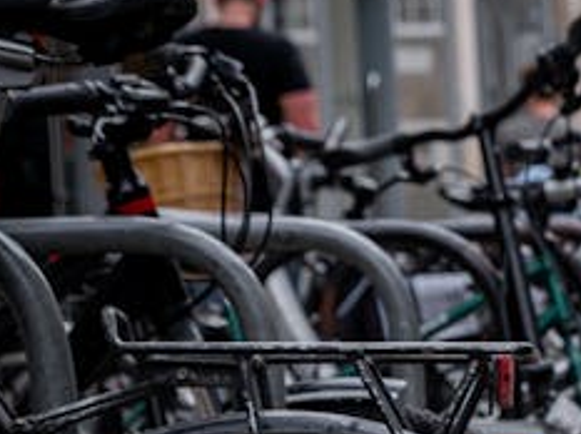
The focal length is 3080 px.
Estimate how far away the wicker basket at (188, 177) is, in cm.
593.4
